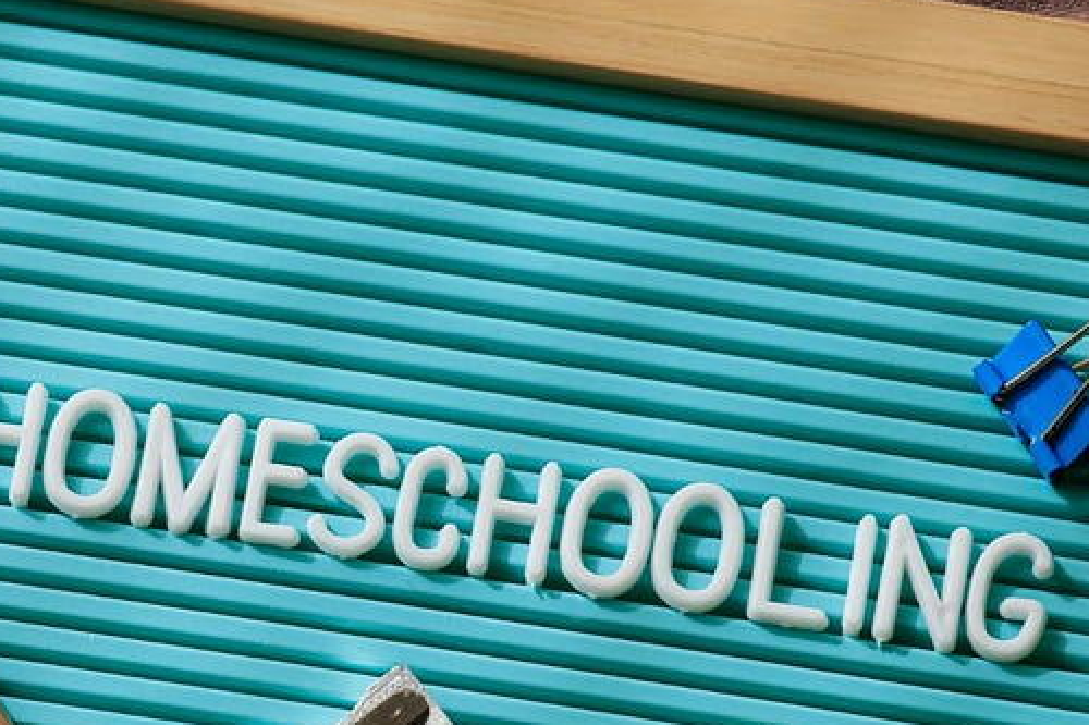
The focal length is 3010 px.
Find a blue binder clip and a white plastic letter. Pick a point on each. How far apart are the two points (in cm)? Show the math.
Blue binder clip: at (1068, 386), depth ≈ 41.3 cm
White plastic letter: at (922, 586), depth ≈ 41.6 cm
Difference across the image ≈ 3.4 cm
Depth difference = 41.6 − 41.3 = 0.3 cm
Total distance = √(difference across the image² + depth difference²) = √(3.4² + 0.3²) = 3.4 cm
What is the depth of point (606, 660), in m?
0.42
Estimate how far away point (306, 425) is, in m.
0.42
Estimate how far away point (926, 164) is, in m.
0.42
